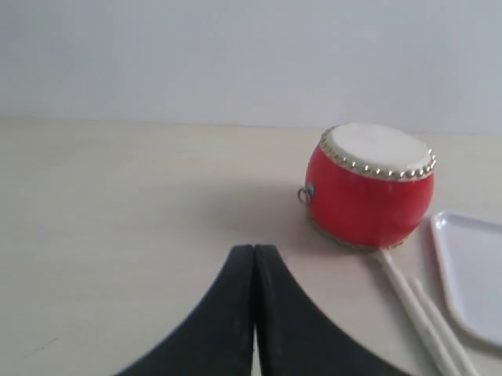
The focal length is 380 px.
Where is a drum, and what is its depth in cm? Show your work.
Pixel: (369, 186)
Edge pixels: (308, 165), (428, 207)
Size in pixels = √((428 - 308)² + (207 - 165)²) = 127 px
Physical size ≈ 13.4 cm
Distance from the camera = focal length · physical size / size in pixels = 380 · 13.4 / 127 = 40.1 cm
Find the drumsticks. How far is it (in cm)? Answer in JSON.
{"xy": [419, 314], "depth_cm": 35.9}
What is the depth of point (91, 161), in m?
0.544
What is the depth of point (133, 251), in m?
0.398
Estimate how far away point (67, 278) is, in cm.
36.0
